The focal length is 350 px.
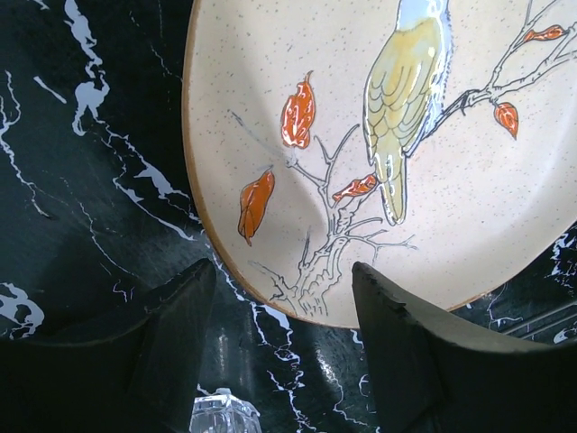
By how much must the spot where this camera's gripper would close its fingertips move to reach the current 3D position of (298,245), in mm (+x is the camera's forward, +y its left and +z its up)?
(5, -6, 8)

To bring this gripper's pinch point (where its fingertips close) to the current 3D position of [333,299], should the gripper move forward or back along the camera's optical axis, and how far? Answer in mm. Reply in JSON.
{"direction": "forward", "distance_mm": 19}

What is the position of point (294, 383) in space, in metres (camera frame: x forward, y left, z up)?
(0.237, -0.003, -0.111)

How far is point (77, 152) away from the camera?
134 mm

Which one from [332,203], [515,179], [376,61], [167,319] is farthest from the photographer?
[515,179]

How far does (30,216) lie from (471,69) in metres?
0.191

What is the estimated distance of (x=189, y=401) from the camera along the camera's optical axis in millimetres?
110

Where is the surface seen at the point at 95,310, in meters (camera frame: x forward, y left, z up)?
(0.172, 0.096, -0.045)

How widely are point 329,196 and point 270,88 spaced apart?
5.3 centimetres

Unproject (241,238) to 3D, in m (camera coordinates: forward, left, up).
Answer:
(0.140, 0.019, -0.007)

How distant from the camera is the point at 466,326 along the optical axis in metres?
0.080

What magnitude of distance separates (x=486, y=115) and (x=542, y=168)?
47 mm

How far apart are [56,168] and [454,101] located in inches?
6.46

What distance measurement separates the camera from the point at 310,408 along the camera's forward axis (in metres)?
0.256

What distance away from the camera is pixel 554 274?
24.4cm

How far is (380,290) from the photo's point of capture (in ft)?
0.352

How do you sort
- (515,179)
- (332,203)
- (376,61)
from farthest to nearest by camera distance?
1. (515,179)
2. (332,203)
3. (376,61)

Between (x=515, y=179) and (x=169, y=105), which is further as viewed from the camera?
(x=515, y=179)

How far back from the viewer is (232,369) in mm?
215

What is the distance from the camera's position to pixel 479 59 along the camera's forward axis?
0.141 m

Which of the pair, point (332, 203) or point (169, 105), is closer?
point (169, 105)

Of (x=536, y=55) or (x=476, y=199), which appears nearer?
(x=536, y=55)

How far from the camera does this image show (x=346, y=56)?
0.125m

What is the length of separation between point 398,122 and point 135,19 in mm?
104

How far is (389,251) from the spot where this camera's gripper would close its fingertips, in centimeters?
5.7

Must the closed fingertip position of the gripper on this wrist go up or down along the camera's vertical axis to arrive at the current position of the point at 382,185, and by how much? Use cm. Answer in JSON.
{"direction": "up", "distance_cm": 3.5}

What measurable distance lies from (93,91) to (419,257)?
16.1cm
